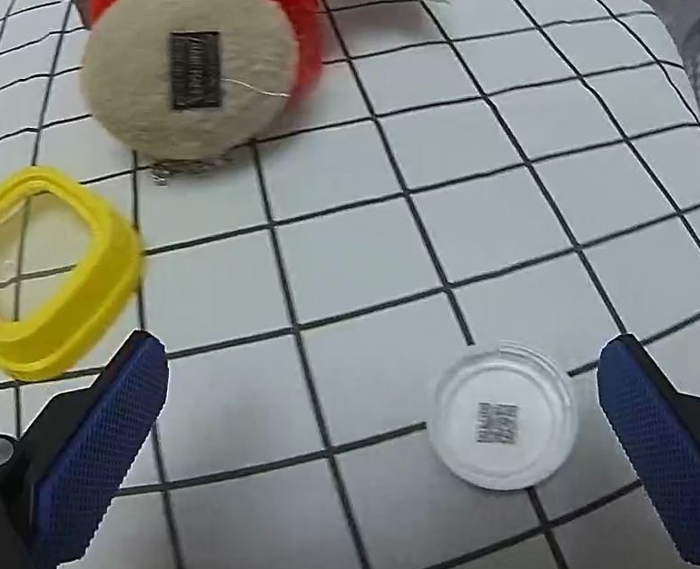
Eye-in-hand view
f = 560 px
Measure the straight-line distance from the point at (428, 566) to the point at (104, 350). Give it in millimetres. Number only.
112
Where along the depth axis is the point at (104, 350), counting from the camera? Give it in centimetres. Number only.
16
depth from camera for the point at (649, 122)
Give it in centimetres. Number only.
20
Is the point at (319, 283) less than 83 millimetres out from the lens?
No.
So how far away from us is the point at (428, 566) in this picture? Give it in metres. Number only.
0.13
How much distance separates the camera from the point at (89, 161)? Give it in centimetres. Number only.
20
